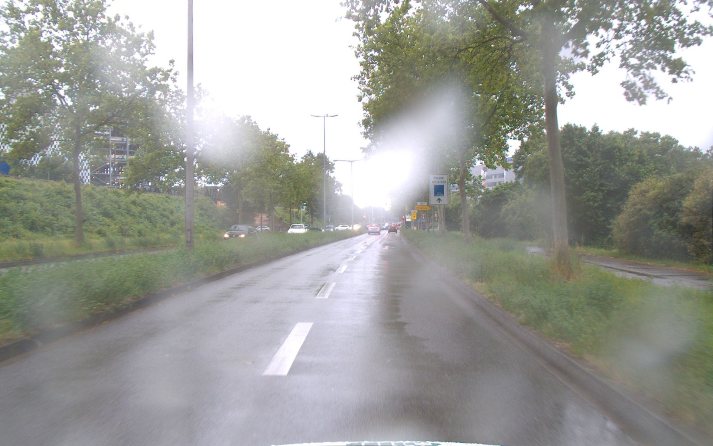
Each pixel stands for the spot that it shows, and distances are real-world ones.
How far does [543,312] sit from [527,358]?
1367 millimetres

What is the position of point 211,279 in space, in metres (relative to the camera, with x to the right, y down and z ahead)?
(-3.73, 1.41, 14.76)

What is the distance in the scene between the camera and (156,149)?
41.3 m

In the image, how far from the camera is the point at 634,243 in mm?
24784

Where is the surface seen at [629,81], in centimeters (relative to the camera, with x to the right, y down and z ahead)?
(587, -287, 1317)

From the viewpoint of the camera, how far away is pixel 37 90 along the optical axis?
95.6 feet

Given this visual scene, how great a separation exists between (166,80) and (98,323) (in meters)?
19.8

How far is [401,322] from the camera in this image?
9238 mm

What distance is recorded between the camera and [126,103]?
88.4ft

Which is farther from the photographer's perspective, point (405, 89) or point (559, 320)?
point (405, 89)

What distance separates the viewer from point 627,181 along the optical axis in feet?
103

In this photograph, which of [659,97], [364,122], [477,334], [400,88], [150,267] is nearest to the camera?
[477,334]

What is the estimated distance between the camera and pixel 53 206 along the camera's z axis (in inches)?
2031

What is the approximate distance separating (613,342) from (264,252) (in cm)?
1724

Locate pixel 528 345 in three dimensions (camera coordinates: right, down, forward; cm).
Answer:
(206, 148, 743)

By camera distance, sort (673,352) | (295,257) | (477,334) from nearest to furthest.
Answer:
(673,352) < (477,334) < (295,257)

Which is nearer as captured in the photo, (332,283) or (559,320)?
(559,320)

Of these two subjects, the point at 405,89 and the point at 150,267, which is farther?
the point at 405,89

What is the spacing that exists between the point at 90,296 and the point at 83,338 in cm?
107

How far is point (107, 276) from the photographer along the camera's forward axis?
360 inches

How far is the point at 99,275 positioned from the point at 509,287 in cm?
663

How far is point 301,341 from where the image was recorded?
24.8 feet

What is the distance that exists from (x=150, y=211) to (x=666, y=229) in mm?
60248
